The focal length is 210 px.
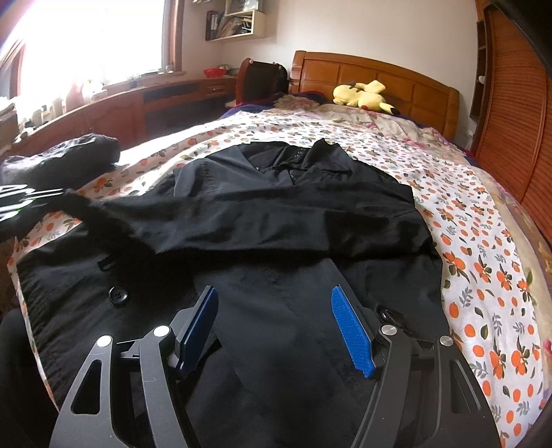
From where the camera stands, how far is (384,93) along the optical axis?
1.285 metres

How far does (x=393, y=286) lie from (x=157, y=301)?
24.2 cm

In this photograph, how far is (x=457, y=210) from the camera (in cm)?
37.1

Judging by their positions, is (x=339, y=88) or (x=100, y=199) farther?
(x=339, y=88)

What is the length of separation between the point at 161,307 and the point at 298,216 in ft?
0.588

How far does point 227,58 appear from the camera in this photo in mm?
1682

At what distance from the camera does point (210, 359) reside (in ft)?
0.442

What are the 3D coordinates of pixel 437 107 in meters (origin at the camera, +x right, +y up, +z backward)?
(1.330, 1.054, -1.123)

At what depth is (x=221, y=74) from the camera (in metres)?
1.608

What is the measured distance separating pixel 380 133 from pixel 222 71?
1.687 metres

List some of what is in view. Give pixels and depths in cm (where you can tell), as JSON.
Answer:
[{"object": "wooden desk", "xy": [155, 100], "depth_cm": 100.9}, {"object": "large black coat", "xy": [276, 220], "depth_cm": 24.0}, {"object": "orange-print sheet", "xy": [483, 241]}]

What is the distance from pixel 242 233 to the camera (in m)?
0.223

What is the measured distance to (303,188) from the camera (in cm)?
31.3

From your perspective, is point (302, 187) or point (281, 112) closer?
point (302, 187)

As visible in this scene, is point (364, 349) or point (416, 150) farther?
point (416, 150)

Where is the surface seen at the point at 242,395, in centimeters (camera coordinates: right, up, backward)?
(-2.3, -11.0, -11.3)

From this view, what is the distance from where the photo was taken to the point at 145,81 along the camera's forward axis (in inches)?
43.91

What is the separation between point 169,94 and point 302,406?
1.636 m
